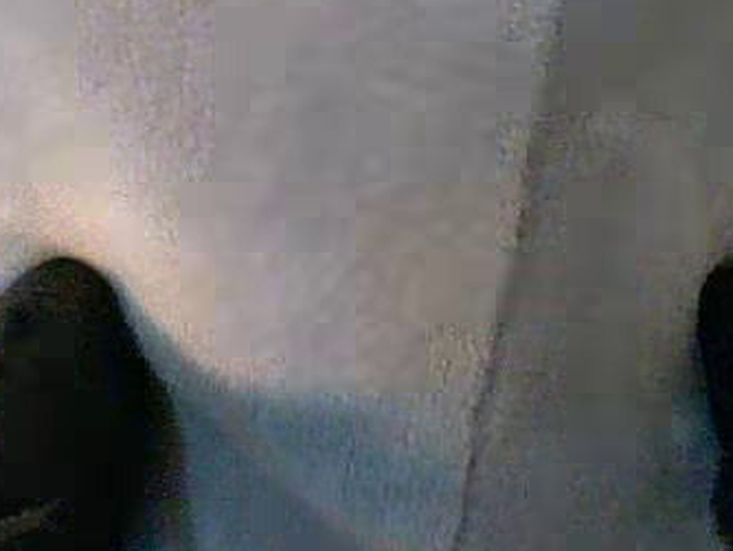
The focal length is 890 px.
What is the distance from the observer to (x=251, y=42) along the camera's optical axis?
6.7cm

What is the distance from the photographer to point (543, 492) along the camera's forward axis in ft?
0.267

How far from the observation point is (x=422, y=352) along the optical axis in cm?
7.3

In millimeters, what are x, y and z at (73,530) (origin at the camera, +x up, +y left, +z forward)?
(-20, 24, 73)

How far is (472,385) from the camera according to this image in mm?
75

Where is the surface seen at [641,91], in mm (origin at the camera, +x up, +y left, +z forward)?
(15, -22, 71)

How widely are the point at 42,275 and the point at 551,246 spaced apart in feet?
0.142

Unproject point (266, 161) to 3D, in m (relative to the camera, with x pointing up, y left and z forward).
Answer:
(0.009, 0.008, 0.069)

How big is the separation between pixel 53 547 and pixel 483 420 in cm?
3.6

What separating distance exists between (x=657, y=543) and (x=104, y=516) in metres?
0.053

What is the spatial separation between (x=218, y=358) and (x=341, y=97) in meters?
0.026

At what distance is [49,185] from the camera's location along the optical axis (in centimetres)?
7.9

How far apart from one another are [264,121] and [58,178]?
0.022 metres

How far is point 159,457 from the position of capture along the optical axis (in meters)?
0.086

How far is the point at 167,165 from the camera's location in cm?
7.2

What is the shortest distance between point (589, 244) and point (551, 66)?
0.65 inches

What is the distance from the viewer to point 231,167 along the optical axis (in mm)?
70

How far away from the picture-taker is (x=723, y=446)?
0.287ft
